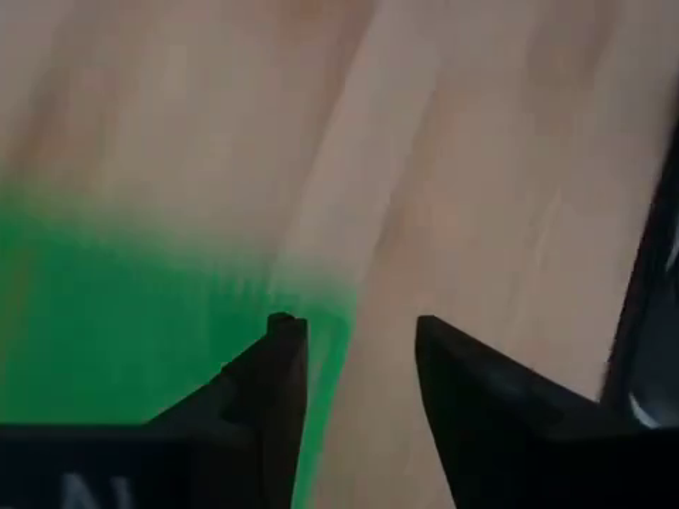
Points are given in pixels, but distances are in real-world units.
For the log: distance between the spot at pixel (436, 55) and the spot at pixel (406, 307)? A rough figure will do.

16 centimetres

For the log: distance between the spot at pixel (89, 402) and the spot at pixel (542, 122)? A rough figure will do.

30 centimetres

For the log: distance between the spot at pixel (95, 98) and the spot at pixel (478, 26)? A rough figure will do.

23 centimetres

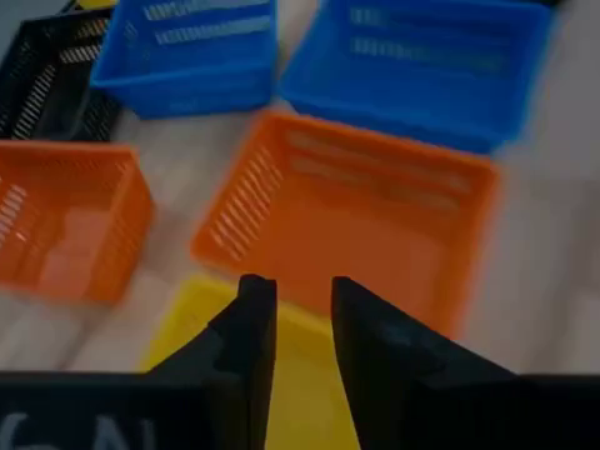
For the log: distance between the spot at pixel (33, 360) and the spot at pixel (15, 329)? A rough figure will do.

3 centimetres

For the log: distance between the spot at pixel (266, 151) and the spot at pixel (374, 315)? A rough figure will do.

21 centimetres

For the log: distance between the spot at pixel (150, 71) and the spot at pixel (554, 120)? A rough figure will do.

36 centimetres

